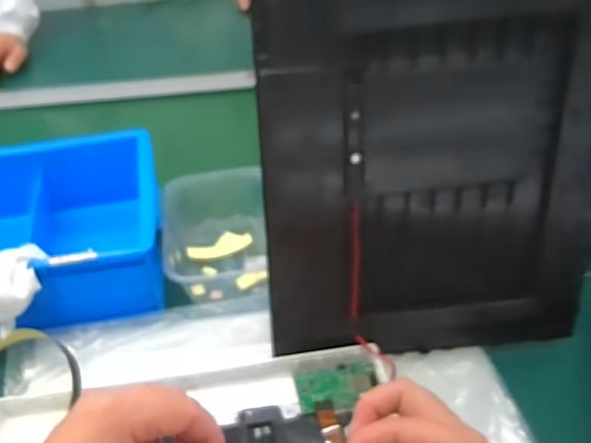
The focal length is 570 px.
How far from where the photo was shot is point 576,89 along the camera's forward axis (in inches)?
16.50

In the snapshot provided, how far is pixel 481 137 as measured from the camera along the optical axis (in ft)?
1.394

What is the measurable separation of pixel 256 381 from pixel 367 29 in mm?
259

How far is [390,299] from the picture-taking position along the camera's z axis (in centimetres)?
44.1

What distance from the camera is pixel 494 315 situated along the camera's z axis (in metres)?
0.460

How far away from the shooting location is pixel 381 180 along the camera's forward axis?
41.9cm

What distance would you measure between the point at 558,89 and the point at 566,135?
0.032 metres

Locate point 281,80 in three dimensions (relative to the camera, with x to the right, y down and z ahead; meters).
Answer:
(-0.011, -0.085, 0.380)

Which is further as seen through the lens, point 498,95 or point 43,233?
point 43,233

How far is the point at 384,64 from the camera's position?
15.53 inches

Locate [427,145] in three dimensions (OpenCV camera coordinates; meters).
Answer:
(0.089, -0.048, 0.419)

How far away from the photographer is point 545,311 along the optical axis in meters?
0.462

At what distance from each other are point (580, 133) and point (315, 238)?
0.195m

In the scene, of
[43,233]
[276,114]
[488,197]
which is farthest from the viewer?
[43,233]

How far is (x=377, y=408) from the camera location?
28.3 cm

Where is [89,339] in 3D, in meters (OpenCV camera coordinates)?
(-0.179, 0.103, 0.464)

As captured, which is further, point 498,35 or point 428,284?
point 428,284

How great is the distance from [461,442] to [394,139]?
22.0 centimetres

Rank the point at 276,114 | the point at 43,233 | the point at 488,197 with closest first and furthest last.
the point at 276,114 < the point at 488,197 < the point at 43,233

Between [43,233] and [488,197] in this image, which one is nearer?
[488,197]

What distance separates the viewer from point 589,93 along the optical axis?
1.387 ft

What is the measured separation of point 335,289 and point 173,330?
0.146 metres

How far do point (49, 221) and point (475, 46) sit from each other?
1.455ft
